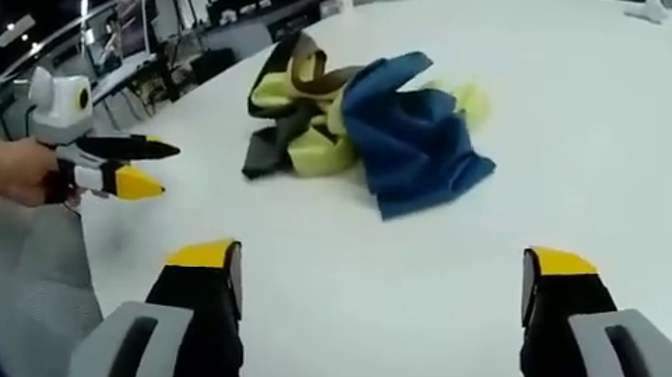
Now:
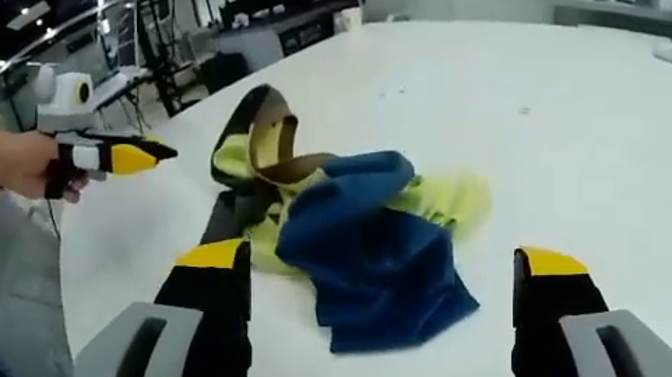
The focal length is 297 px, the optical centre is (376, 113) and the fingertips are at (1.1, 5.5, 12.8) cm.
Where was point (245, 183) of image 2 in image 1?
[285, 108]
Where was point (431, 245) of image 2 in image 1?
[452, 116]
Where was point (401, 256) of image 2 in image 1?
[432, 118]
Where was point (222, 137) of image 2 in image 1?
[260, 77]
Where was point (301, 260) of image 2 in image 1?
[356, 121]
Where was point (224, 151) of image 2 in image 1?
[262, 88]
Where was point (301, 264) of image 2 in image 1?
[355, 126]
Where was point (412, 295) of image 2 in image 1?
[442, 161]
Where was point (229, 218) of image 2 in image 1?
[268, 149]
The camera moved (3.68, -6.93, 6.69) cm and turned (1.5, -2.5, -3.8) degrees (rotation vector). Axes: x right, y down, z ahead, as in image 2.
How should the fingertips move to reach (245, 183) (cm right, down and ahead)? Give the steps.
In image 1: (285, 108)
Lens distortion: too large to triangulate
Depth by eye ≈ 25.7 cm
Right of the camera ≈ -12.5 cm
Down from the camera ≈ 6.7 cm
From the fingertips = (right, down, depth) − fingertips = (-12.5, 6.7, 25.7) − (1.1, 5.5, 12.8) = (-13.6, 1.2, 12.9) cm
Is that point where the fingertips would close? no
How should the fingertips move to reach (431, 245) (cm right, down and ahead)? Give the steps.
In image 1: (452, 116)
Lens distortion: too large to triangulate
Depth by eye ≈ 17.1 cm
Right of the camera ≈ 3.4 cm
Down from the camera ≈ 8.3 cm
From the fingertips = (right, down, depth) − fingertips = (3.4, 8.3, 17.1) − (1.1, 5.5, 12.8) = (2.3, 2.8, 4.3) cm
Is that point where the fingertips would close? no
